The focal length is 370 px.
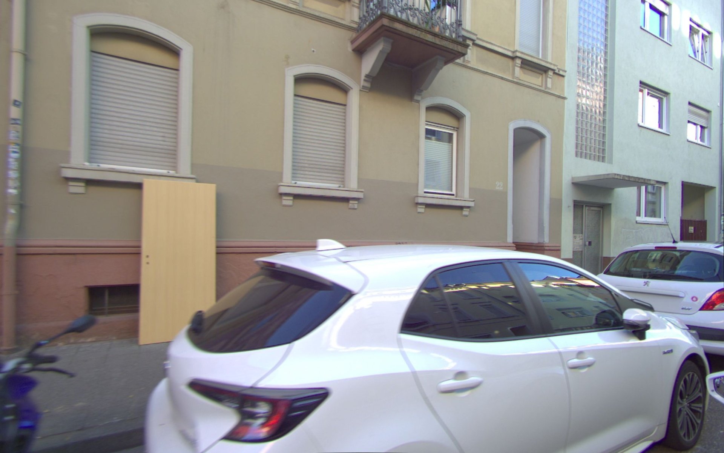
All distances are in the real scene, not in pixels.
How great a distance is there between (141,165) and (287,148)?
196cm

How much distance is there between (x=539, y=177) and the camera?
8.91m

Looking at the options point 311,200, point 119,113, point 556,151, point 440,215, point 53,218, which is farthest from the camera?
point 556,151

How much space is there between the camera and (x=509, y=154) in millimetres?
9635

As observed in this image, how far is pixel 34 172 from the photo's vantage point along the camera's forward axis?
4.24 m

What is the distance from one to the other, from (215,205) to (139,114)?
1452 millimetres

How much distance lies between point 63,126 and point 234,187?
2.02 metres

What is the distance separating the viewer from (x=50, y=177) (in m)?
4.33

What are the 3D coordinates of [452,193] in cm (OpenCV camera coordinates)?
(182, -70, 768)

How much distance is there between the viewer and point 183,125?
16.3 ft

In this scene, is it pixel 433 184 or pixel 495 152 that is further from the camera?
pixel 495 152

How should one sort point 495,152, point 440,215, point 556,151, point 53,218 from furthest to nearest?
point 556,151
point 495,152
point 440,215
point 53,218

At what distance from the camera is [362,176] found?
6364 millimetres

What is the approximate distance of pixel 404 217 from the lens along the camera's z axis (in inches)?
269

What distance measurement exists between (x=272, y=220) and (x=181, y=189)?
131cm

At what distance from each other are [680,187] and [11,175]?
19.8 metres

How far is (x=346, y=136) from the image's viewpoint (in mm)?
6276

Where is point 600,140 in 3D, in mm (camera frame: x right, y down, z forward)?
(6657, -2386, 10469)

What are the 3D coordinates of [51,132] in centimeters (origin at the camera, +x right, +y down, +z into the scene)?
(-364, -108, 431)

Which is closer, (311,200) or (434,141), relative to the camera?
(311,200)

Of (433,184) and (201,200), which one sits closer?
(201,200)

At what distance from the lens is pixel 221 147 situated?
5264 mm

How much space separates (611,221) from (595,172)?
2.44 meters
